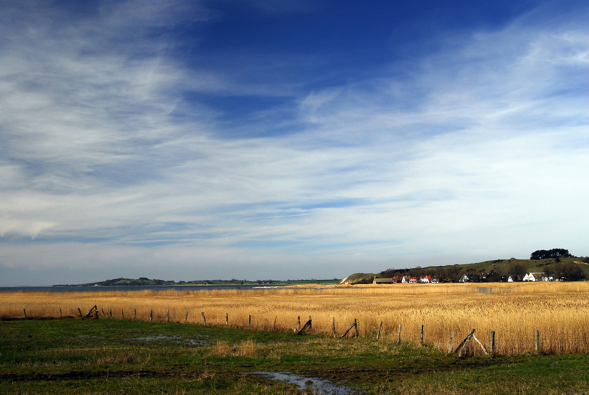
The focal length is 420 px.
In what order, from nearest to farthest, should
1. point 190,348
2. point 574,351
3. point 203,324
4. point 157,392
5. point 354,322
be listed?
point 157,392 < point 574,351 < point 190,348 < point 354,322 < point 203,324

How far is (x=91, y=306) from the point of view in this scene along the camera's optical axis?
57.4 m

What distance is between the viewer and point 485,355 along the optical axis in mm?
19750

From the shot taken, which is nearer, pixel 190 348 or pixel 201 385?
pixel 201 385

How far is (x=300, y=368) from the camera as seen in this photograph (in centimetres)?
1794

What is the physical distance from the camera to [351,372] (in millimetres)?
16891

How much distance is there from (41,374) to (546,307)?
98.6 feet

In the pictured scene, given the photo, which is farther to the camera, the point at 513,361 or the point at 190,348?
the point at 190,348

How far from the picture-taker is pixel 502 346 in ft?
67.0

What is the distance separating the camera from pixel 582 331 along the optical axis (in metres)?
20.6

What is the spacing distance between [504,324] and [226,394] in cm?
1608

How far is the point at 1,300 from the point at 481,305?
74.7 meters

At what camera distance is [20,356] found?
820 inches

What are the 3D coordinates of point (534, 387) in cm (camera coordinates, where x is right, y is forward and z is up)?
(760, 1326, -599)

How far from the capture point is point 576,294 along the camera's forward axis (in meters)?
58.3

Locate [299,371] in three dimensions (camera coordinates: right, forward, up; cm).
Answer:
(21, 1720, -714)

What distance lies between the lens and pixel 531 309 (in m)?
26.7

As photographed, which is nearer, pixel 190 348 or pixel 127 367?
pixel 127 367

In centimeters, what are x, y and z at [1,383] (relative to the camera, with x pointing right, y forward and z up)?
(-984, 1409, -625)

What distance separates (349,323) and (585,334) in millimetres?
15092

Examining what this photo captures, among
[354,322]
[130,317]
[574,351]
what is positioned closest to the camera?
[574,351]

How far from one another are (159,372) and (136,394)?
12.3ft

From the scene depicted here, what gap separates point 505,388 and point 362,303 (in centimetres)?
4095
